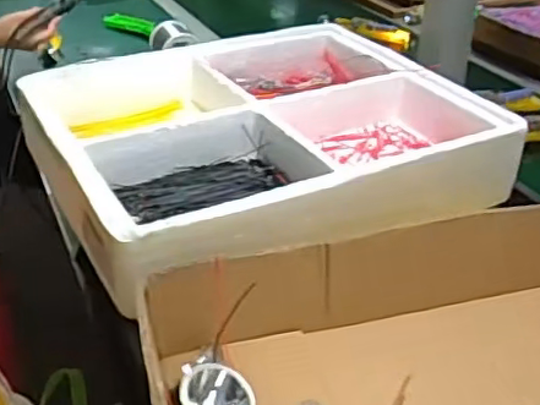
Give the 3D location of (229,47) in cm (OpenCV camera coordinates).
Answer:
(-4.5, -17.2, 77.8)

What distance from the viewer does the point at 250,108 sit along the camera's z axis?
662 mm

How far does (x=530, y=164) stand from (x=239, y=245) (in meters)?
0.72

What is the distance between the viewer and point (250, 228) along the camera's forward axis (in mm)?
531

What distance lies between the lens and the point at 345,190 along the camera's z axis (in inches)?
21.97

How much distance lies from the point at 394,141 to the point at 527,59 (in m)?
0.73

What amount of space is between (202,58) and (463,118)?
0.916 feet

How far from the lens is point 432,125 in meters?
0.70

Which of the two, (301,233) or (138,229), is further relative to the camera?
(301,233)

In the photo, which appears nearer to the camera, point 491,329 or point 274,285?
point 274,285

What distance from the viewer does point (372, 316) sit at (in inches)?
21.08

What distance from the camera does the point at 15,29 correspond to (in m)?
1.19

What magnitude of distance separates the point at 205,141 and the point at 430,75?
0.24 meters

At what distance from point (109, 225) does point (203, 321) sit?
0.309ft

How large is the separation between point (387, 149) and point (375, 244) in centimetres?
22.3

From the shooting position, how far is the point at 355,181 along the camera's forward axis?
1.832 ft

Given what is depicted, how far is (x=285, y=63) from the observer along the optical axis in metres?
0.83

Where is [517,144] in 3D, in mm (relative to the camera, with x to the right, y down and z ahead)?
(213, -50, 626)

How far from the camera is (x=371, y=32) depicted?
147.5 cm

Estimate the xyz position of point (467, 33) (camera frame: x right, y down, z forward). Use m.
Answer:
(0.204, -0.176, 0.743)

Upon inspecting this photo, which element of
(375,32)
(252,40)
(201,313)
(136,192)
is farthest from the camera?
(375,32)

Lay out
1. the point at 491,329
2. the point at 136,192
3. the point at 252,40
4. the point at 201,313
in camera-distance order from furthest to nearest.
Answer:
the point at 252,40 → the point at 136,192 → the point at 491,329 → the point at 201,313

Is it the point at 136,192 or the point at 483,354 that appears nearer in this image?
the point at 483,354
